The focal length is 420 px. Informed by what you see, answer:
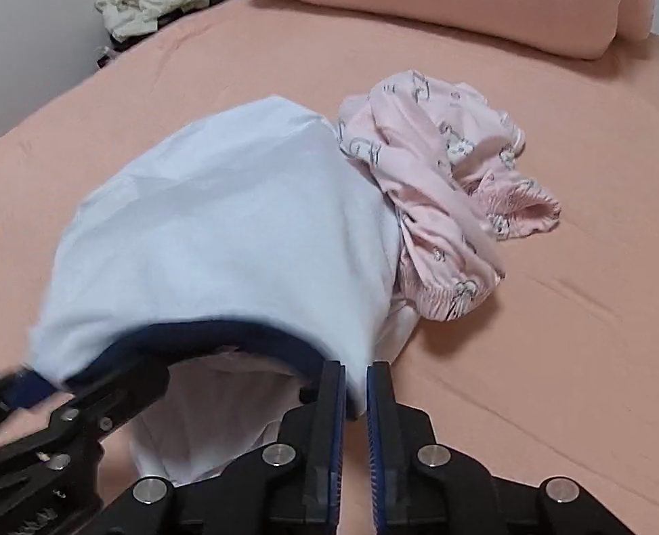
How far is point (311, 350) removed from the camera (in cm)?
13.7

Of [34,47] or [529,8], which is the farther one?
[34,47]

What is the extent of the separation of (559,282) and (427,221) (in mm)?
132

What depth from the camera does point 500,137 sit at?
0.32 m

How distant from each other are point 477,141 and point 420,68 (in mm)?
275

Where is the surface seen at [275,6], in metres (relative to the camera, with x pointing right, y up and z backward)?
(-0.125, 0.574, -0.785)

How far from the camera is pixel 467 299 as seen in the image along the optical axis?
231 mm

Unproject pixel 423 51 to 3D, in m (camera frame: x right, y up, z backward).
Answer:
(0.137, 0.323, -0.552)

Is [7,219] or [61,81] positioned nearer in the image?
[7,219]

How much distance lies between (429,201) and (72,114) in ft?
2.08

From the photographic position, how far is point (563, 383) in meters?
0.23

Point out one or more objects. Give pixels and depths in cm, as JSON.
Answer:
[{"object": "pink garment", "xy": [441, 179], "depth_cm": 25.1}]

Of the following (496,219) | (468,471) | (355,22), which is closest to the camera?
(468,471)

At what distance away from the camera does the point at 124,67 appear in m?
0.68

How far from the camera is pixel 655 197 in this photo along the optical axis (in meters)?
0.33

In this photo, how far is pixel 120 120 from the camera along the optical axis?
0.52 metres

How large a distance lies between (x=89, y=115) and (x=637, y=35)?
3.190ft

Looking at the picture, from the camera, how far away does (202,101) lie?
0.52 metres
